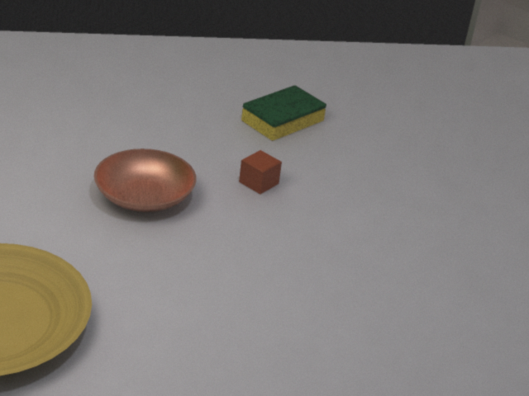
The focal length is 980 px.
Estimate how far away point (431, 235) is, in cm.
108.4
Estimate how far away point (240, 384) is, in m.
0.87
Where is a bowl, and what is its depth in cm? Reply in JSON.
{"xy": [145, 179], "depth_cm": 110.8}
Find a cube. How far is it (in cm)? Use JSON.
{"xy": [259, 172], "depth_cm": 109.8}
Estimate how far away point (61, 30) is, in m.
3.11
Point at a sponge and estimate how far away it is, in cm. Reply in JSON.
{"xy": [283, 112], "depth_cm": 122.1}
